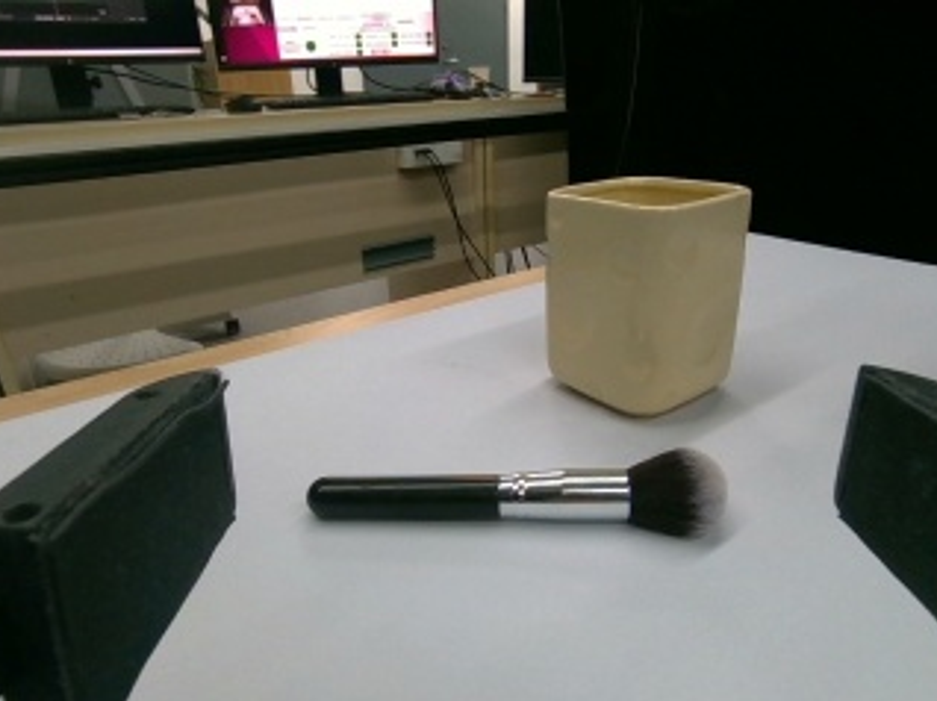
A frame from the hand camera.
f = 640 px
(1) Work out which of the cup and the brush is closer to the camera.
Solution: The brush.
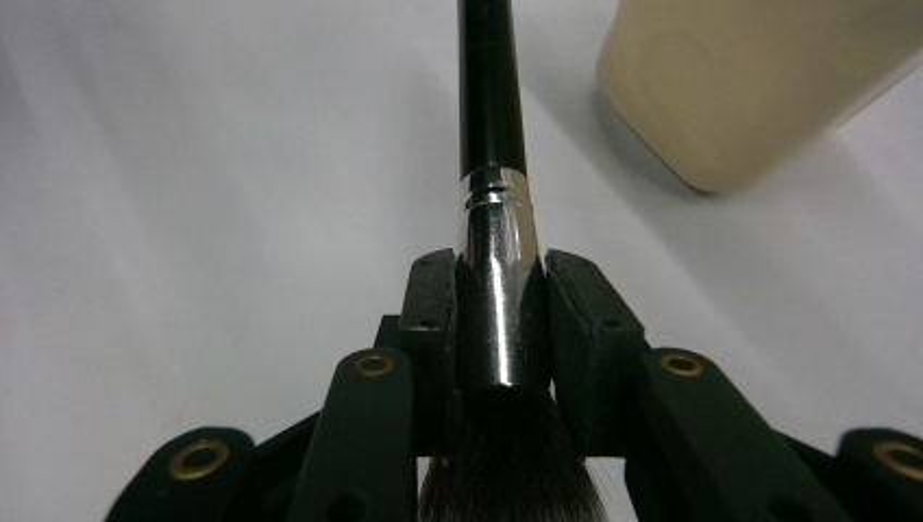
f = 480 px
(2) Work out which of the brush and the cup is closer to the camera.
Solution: The brush.
